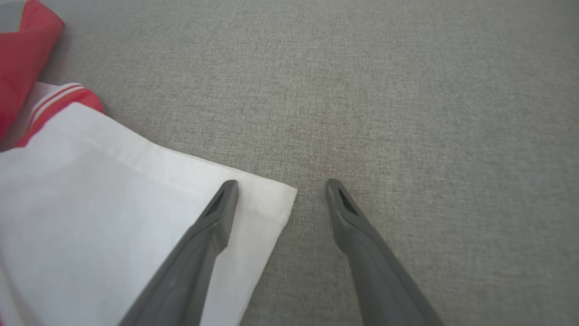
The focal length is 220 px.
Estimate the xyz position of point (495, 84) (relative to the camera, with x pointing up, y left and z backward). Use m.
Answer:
(0.043, -0.117, -0.120)

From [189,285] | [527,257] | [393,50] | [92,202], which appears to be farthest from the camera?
[393,50]

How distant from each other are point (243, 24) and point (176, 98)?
0.08 m

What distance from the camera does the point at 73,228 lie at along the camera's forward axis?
100 mm

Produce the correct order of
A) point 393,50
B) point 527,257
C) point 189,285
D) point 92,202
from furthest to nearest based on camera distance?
1. point 393,50
2. point 92,202
3. point 527,257
4. point 189,285

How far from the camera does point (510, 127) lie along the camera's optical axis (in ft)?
0.35

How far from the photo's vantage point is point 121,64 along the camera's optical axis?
5.98 inches

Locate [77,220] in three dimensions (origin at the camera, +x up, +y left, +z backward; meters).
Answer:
(-0.028, 0.100, -0.101)

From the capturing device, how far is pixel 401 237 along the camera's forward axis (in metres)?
0.09

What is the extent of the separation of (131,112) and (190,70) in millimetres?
44

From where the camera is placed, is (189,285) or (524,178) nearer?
(189,285)

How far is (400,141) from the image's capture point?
108 millimetres

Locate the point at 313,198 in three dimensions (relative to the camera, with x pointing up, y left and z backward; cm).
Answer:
(-1.7, -1.1, -10.0)

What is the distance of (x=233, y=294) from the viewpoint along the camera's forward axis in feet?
0.29

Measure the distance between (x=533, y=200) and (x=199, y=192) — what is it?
150 mm

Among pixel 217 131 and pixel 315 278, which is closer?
pixel 315 278

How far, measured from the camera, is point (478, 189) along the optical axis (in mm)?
96

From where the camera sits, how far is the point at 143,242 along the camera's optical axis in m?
0.10

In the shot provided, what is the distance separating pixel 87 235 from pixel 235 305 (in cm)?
7.7

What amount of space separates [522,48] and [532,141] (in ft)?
0.25

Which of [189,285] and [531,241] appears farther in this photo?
[531,241]

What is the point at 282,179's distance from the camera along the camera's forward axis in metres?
0.10

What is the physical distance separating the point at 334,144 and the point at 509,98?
10.1 centimetres
